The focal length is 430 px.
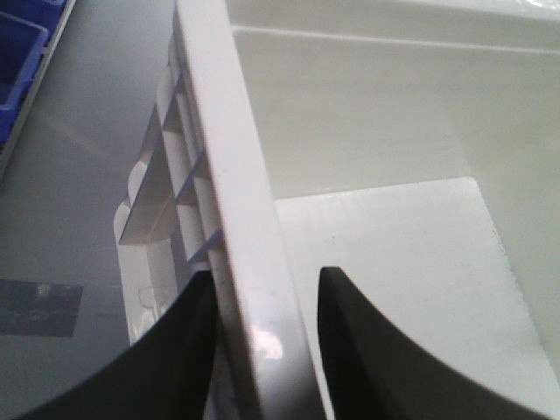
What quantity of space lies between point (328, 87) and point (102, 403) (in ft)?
0.641

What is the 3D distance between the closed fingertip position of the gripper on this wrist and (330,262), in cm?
24.1

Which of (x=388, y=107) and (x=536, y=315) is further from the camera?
(x=536, y=315)

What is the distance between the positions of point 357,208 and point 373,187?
0.110ft

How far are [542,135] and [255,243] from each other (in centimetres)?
36.4

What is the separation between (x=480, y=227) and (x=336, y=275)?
0.375 m

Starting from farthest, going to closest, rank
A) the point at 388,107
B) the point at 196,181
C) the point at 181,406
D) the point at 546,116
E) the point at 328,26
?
the point at 546,116 → the point at 388,107 → the point at 328,26 → the point at 196,181 → the point at 181,406

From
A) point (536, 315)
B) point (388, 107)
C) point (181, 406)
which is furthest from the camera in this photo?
point (536, 315)

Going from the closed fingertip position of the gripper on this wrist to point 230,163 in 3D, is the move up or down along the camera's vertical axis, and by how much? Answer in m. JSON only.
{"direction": "up", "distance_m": 0.038}

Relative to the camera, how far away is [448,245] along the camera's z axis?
41.1cm

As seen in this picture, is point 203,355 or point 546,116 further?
point 546,116

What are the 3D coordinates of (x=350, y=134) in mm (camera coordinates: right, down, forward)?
(55, -39, 292)

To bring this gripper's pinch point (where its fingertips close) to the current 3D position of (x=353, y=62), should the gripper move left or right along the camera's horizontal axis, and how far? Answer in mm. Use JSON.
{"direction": "right", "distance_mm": 41}

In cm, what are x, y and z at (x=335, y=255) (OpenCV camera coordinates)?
(5.5, 5.3, 36.0)

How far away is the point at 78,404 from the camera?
63 millimetres

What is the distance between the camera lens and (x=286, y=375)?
0.318 ft

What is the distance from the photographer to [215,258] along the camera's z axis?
12.0 centimetres

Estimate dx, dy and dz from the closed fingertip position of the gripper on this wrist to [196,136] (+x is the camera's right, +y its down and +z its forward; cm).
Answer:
(-2.2, -4.7, 1.0)

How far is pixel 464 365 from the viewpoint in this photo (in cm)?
36.7

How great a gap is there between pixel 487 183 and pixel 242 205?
0.408 m

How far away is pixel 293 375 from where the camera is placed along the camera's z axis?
7.8 cm

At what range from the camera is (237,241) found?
10.5 cm

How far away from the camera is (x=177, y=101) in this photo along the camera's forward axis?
0.152 metres

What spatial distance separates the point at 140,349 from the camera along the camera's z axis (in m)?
0.080

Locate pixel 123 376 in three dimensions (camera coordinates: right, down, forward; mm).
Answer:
(-24, 30, 71)

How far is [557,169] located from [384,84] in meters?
0.232
